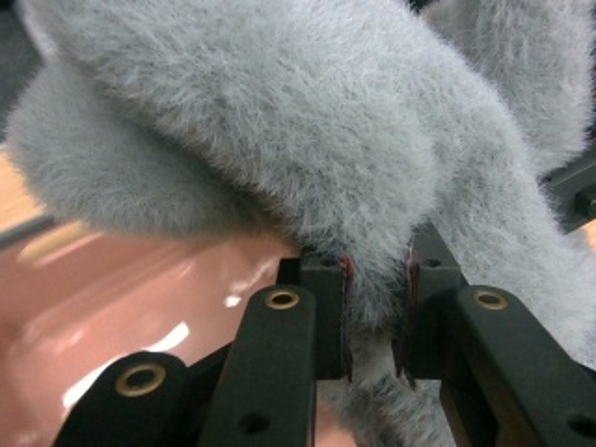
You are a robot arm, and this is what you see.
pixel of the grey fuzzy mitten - x=302, y=140
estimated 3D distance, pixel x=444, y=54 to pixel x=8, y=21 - 1.758 meters
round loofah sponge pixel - round loofah sponge not found
